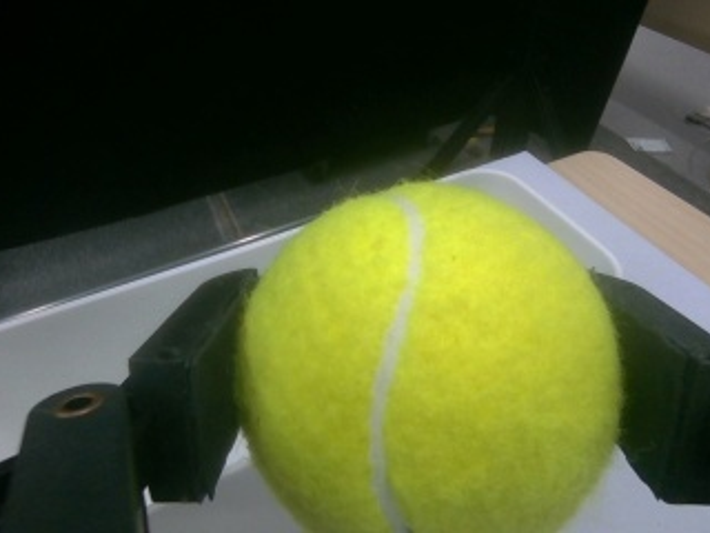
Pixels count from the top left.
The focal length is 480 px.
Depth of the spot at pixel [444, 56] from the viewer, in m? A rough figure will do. about 1.25 m
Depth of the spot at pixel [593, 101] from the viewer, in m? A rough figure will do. about 1.22 m
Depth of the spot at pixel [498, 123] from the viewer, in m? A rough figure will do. about 1.46 m
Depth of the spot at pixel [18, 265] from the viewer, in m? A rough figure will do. about 1.27 m
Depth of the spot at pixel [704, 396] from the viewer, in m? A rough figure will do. about 0.06 m
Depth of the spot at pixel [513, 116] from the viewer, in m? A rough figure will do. about 1.42 m
